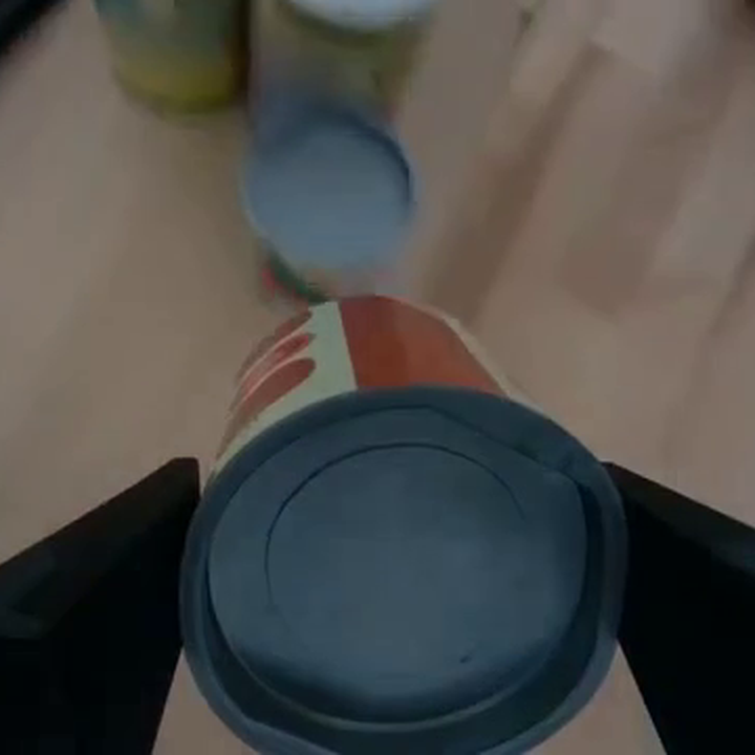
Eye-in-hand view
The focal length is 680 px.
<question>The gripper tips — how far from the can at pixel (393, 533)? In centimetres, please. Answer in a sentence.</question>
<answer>From the fingertips, the distance to the can at pixel (393, 533) comes to 1.6 cm.</answer>
